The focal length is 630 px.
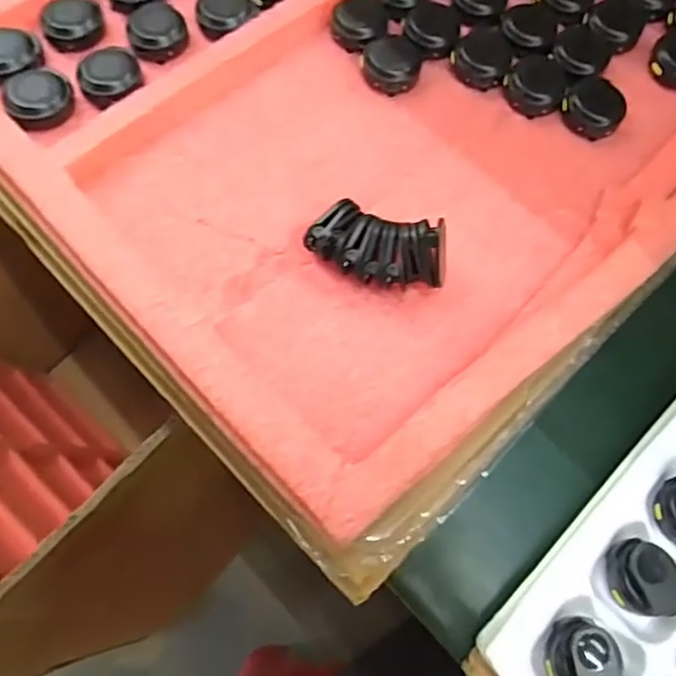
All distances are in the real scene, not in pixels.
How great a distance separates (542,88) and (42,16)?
9.83 inches

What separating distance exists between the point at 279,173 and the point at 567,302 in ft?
0.47

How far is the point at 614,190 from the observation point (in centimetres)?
28.7

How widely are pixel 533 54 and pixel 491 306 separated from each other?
0.14m

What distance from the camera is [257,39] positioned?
31.3 centimetres

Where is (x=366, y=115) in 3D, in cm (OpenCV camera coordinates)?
(1.4, -11.0, 30.7)

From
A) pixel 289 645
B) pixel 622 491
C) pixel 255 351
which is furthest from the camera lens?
pixel 289 645

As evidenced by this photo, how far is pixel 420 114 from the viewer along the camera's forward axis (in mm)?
308

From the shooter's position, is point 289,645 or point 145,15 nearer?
point 145,15

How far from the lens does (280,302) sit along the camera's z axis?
10.71 inches

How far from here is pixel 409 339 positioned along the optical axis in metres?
0.27

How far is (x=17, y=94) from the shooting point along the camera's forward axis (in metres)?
0.30

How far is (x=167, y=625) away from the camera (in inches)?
39.28

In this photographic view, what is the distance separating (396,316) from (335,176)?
76mm

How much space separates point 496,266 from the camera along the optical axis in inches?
10.96

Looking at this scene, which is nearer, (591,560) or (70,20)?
(591,560)

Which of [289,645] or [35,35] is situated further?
[289,645]

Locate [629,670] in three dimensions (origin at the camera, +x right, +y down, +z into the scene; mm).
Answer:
(122, 138, 265)

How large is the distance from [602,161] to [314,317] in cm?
16.0

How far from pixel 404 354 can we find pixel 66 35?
231 mm

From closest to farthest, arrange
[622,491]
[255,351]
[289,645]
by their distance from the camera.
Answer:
1. [255,351]
2. [622,491]
3. [289,645]

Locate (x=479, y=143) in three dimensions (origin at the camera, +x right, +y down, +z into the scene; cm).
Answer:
(7.0, -9.5, 30.2)

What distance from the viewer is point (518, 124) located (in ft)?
1.00
